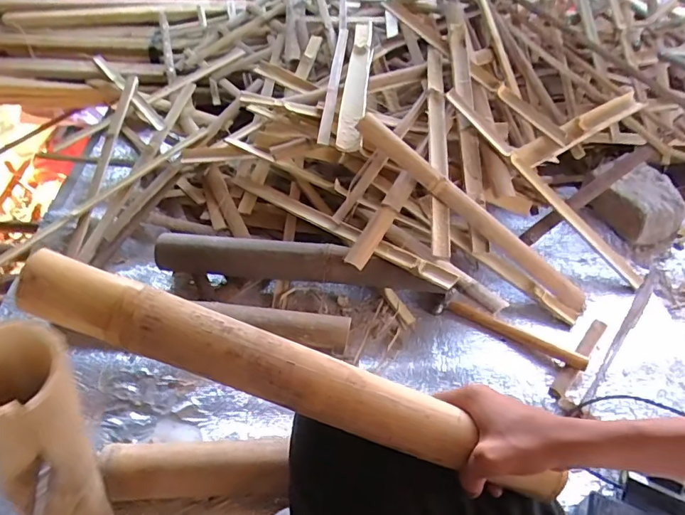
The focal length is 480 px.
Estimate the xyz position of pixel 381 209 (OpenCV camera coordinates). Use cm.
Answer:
(6.9, -8.5, 85.7)

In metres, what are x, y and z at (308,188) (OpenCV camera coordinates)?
(-0.071, -0.141, 0.992)

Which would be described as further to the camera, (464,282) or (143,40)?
(143,40)

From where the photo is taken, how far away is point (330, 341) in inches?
31.24

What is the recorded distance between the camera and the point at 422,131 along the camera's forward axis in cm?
95.8

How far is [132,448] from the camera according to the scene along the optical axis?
2.102ft

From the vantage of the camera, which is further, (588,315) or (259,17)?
(259,17)

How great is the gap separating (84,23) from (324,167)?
0.873 meters

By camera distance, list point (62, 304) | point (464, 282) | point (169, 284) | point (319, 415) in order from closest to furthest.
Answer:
1. point (62, 304)
2. point (319, 415)
3. point (464, 282)
4. point (169, 284)

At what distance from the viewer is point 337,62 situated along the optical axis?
3.404 ft

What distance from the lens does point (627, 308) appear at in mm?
867

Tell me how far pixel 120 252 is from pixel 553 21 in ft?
3.614

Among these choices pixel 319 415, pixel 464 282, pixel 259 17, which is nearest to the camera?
pixel 319 415

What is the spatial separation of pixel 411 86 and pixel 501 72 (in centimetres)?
19.1

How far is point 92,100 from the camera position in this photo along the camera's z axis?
1.293m

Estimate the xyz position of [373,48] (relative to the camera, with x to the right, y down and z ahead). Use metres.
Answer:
(0.069, -0.468, 1.081)

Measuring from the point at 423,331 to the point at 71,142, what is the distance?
1.651 m

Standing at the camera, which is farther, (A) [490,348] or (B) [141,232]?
(B) [141,232]

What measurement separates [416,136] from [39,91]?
3.419 feet

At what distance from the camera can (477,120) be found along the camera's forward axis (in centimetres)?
94.6

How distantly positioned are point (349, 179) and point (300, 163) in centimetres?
11.9

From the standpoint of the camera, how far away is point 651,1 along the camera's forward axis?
1270 millimetres

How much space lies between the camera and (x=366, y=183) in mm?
942
